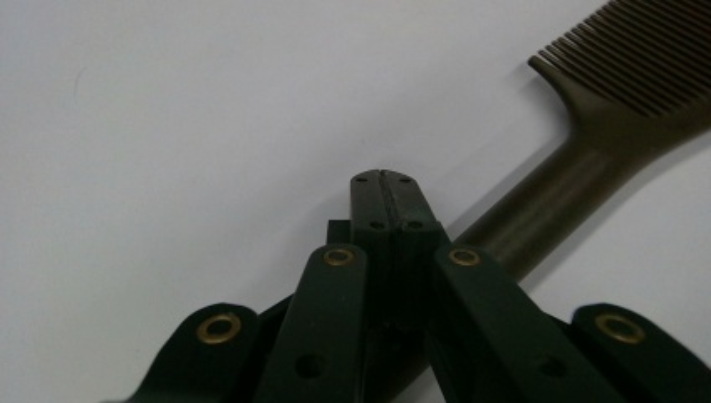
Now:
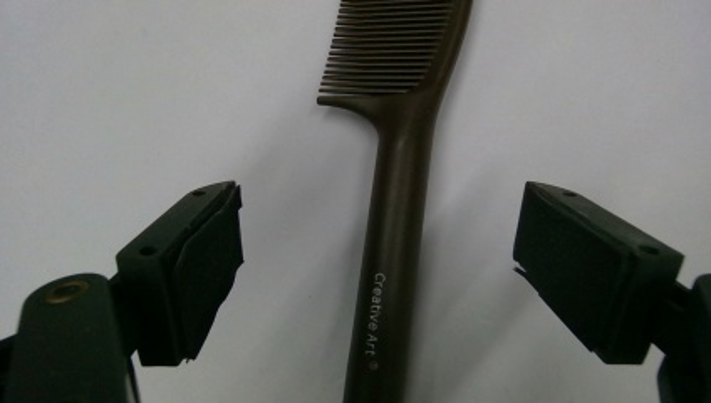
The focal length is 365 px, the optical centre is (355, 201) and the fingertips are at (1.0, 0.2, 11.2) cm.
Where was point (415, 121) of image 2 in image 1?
[623, 144]
